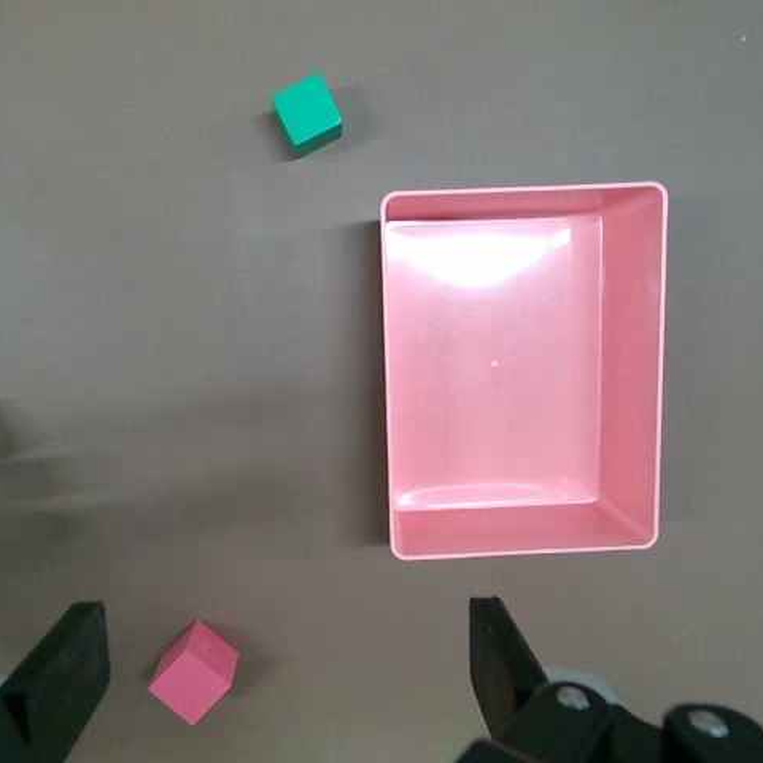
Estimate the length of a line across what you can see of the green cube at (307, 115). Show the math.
Actual size ≈ 4.9 cm
Endpoints: (284, 127), (334, 102)
Apparent size = √((334 − 284)² + (127 − 102)²) = 56 px
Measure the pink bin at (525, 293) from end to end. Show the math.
Actual size ≈ 32.5 cm
Endpoints: (523, 188), (534, 552)
Apparent size = √((534 − 523)² + (552 − 188)²) = 364 px
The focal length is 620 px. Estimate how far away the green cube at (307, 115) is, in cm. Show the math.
Depth = focal length × actual size / apparent size = 620 × 4.9 / 56 = 54.2 cm
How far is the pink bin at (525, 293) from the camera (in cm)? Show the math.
Depth = focal length × actual size / apparent size = 620 × 32.5 / 364 = 55.4 cm
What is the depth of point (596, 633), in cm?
66.9
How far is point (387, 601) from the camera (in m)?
0.663
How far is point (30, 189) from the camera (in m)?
0.599
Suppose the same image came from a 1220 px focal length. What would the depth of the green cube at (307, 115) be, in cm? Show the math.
Depth = focal length × actual size / apparent size = 1220 × 4.9 / 56 = 106.8 cm
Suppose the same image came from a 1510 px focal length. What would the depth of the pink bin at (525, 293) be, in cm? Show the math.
Depth = focal length × actual size / apparent size = 1510 × 32.5 / 364 = 134.8 cm
